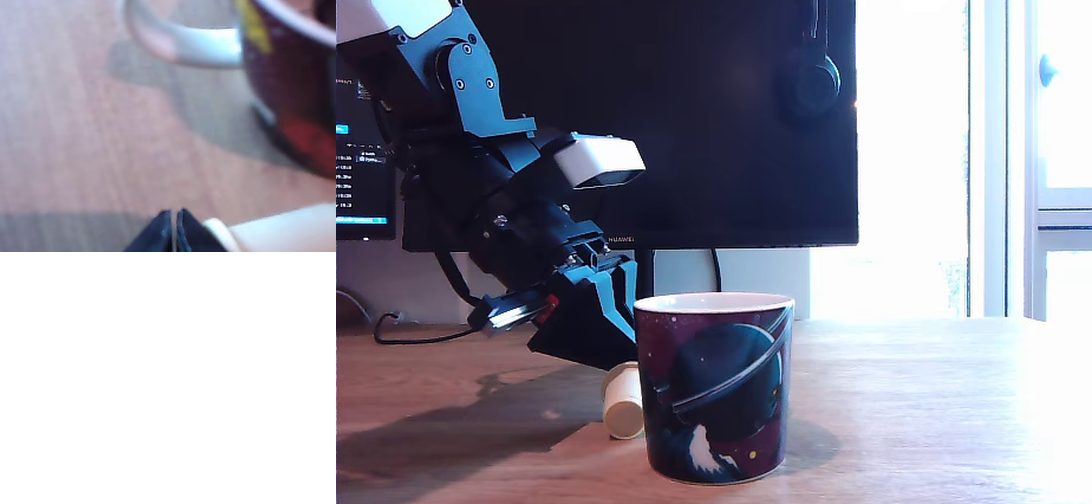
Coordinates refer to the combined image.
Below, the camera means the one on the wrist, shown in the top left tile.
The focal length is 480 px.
Operator: Judging from the image, how far is the spot at (x=273, y=79) from the spot at (x=113, y=121) in cm? No need to be exact.
Robot: A string stretched from the spot at (x=273, y=79) to the spot at (x=113, y=121) would measure 7 cm.
Operator: Could you estimate how far the spot at (x=113, y=121) is from the camera in cm? No need to be exact.
Robot: In this image, the depth of the spot at (x=113, y=121) is roughly 17 cm.
Operator: How far away from the viewer does the spot at (x=21, y=77) sit in cm? No need to be exact.
Robot: Looking through the camera, the spot at (x=21, y=77) is about 19 cm away.
Operator: distance camera the spot at (x=88, y=50)
In cm, please. No need to be exact.
Robot: The spot at (x=88, y=50) has a depth from the camera of 19 cm.
Operator: How far is the spot at (x=88, y=50) located from the spot at (x=21, y=77) in cm? No need to be exact.
Robot: The straight-line distance between the spot at (x=88, y=50) and the spot at (x=21, y=77) is 3 cm.
